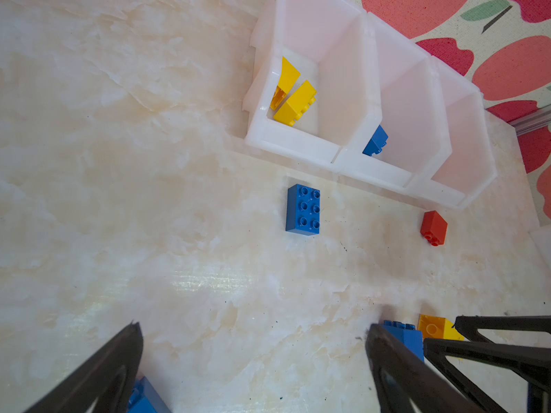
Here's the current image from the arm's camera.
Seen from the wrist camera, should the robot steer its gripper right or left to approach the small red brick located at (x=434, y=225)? Right.
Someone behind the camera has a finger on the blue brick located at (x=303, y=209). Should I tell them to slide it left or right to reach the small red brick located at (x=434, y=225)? Right.
